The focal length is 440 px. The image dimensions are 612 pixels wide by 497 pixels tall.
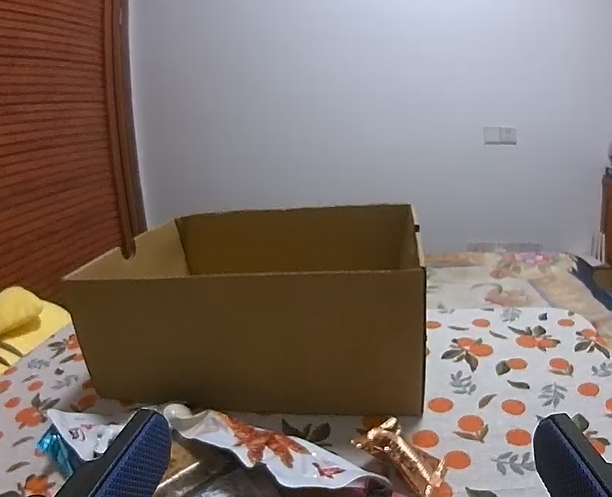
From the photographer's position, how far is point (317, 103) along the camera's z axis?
215.4cm

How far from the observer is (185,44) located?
2.177 metres

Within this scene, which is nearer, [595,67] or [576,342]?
[576,342]

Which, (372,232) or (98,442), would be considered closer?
(98,442)

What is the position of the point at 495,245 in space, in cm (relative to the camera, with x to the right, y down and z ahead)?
(99.8, -2.9, 219.5)

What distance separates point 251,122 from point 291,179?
0.370 meters

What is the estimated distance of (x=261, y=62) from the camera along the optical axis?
2141 mm

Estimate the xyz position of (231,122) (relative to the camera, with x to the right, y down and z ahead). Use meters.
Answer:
(-0.400, -0.667, 2.260)

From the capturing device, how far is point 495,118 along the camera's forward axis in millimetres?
2008

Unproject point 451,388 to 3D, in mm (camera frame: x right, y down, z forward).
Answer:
(125, 120, 354)

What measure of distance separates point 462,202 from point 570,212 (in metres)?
0.610

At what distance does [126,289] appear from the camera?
0.333 meters

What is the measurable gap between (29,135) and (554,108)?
2.226m

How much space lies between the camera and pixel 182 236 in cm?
57.2

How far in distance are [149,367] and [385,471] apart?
214 mm

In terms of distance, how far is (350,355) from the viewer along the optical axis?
0.315m

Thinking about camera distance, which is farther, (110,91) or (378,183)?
(378,183)

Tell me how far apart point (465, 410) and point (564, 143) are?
7.028ft

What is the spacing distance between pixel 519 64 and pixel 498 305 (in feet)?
4.688

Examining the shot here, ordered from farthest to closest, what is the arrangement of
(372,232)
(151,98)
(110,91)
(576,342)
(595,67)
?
1. (151,98)
2. (595,67)
3. (110,91)
4. (372,232)
5. (576,342)

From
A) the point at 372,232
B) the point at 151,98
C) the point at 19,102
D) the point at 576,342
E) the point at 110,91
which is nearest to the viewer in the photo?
the point at 576,342

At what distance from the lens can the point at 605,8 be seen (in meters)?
1.694

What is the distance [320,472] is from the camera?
0.215m
